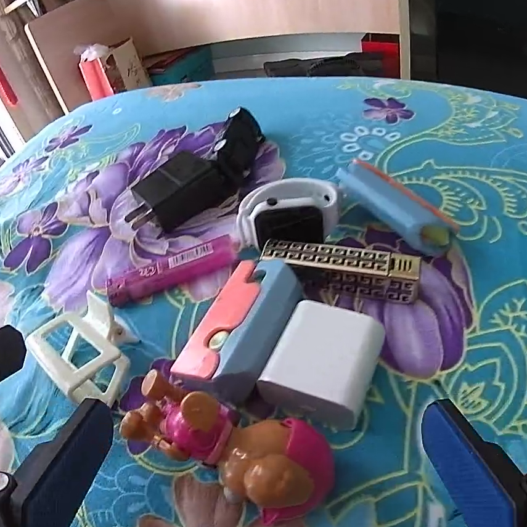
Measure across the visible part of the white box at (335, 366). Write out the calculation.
Actual size ≈ 4.1 cm
Endpoints: (275, 347), (372, 379)
Size in the image = √((372 - 275)² + (379 - 347)²) = 102 px
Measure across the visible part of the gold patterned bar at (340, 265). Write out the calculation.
Actual size ≈ 2.6 cm
Endpoints: (337, 296), (343, 246)
Size in the image = √((343 - 337)² + (296 - 246)²) = 50 px
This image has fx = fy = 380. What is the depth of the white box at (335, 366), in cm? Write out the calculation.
Distance from the camera = focal length · actual size / size in the image = 380 · 4.1 / 102 = 15.3 cm
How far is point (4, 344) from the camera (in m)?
0.122
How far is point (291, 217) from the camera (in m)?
0.195
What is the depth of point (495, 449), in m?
0.076
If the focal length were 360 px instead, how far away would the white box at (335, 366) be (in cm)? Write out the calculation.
Distance from the camera = focal length · actual size / size in the image = 360 · 4.1 / 102 = 14.5 cm
